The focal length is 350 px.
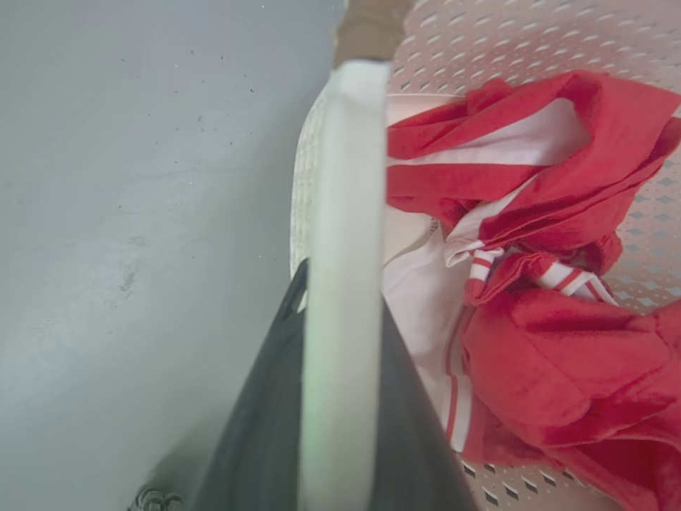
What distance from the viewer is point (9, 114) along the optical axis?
1.024 ft

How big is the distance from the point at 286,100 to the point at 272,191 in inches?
3.84

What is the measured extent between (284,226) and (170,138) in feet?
0.48

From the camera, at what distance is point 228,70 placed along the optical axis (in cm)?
34.5

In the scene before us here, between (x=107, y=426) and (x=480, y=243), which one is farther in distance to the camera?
(x=107, y=426)

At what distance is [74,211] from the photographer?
34.3cm

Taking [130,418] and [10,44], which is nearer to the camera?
[10,44]

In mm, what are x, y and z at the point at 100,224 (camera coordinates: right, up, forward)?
(-245, 31, 350)

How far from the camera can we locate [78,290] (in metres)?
0.35

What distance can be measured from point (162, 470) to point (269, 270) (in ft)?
0.84

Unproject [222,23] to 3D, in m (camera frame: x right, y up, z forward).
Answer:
(-0.117, 0.230, 0.333)

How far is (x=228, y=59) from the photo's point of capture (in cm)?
34.2

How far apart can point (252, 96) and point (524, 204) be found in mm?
288

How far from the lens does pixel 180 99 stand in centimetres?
34.1

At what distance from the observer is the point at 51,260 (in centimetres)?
34.6

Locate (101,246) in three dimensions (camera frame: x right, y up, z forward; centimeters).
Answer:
(-24.5, 0.9, 35.3)

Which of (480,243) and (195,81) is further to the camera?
(195,81)

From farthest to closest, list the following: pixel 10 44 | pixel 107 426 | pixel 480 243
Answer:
pixel 107 426
pixel 10 44
pixel 480 243

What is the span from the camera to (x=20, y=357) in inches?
13.89

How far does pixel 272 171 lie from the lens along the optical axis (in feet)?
1.23

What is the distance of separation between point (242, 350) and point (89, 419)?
181 millimetres

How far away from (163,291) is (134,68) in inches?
8.86

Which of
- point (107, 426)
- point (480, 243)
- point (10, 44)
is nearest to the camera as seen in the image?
point (480, 243)
